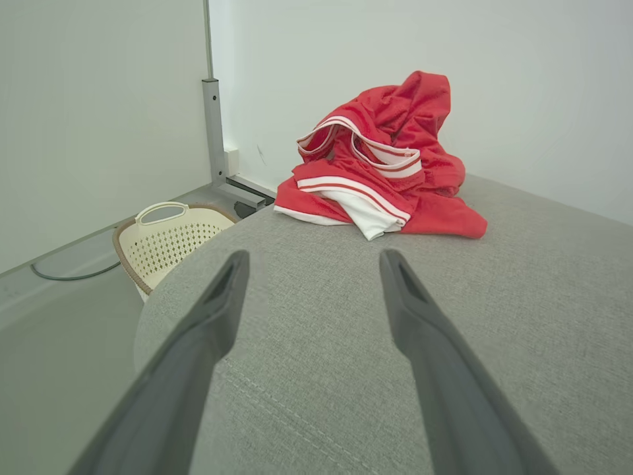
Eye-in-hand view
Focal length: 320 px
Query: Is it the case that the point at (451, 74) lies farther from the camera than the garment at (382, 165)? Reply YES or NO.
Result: YES.
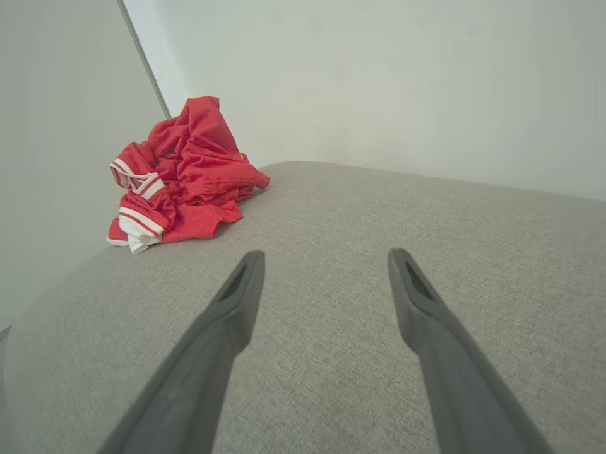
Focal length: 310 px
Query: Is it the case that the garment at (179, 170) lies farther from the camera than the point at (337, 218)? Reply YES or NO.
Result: YES.
